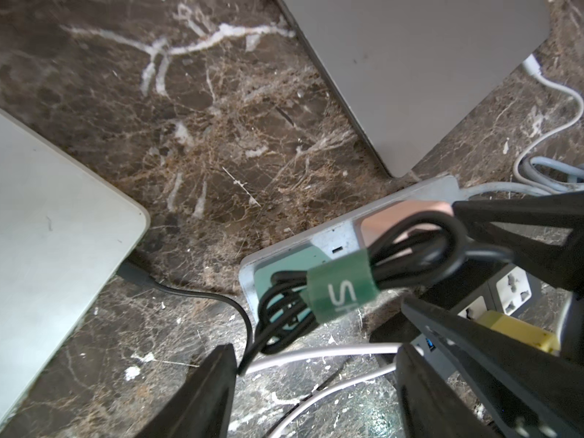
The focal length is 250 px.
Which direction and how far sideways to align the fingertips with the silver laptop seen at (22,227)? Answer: 0.151 m left, approximately.
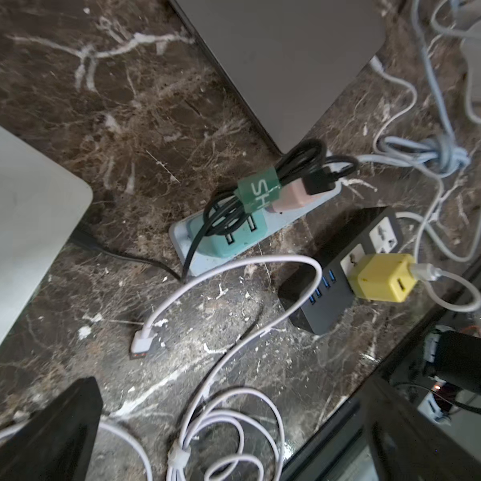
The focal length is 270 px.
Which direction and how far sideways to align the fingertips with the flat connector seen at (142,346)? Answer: 0.068 m left, approximately.
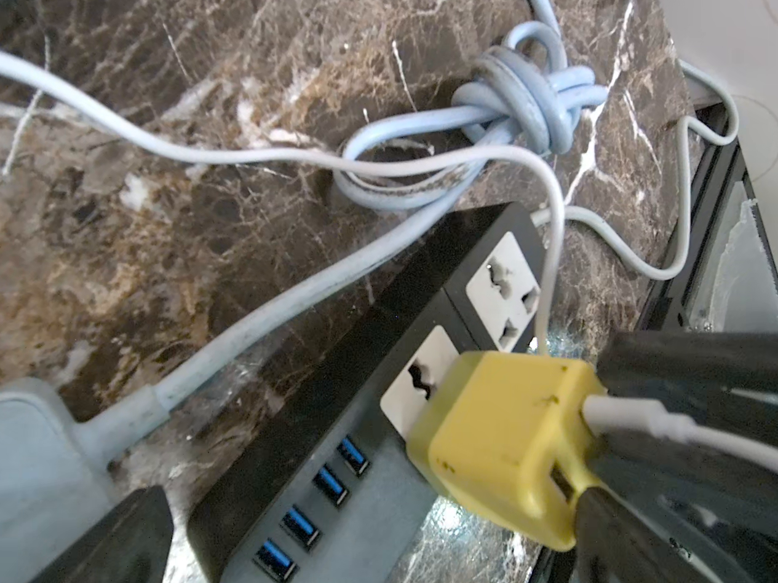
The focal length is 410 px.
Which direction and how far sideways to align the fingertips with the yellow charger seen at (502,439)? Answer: 0.035 m right, approximately.
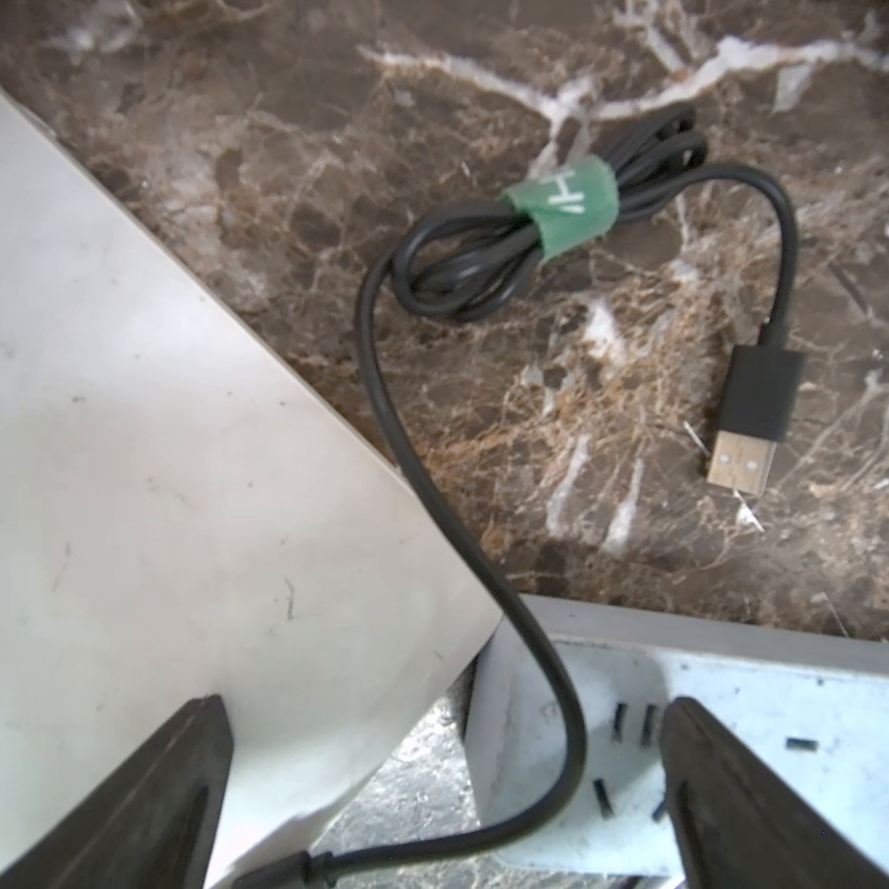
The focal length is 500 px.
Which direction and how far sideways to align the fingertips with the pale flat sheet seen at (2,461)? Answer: 0.078 m left, approximately.
